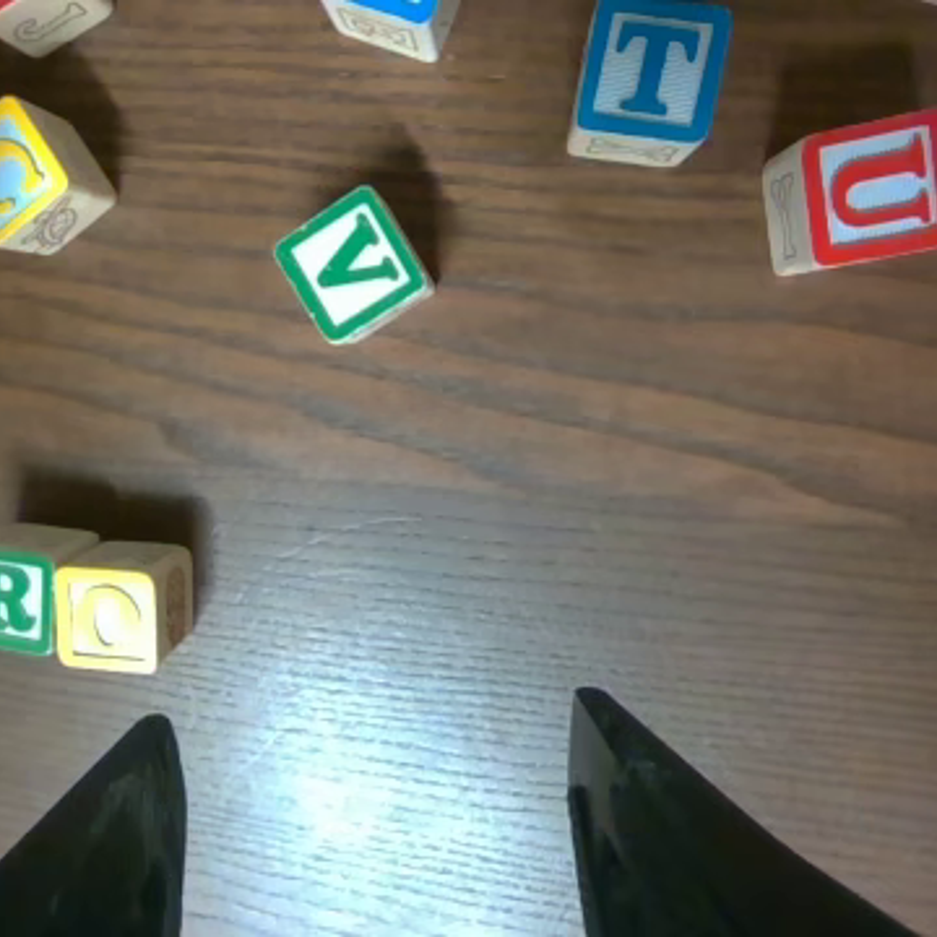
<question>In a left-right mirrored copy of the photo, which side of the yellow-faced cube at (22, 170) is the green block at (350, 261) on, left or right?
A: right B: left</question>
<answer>B: left</answer>
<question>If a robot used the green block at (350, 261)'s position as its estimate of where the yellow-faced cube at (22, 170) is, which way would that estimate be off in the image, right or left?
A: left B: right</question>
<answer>B: right</answer>
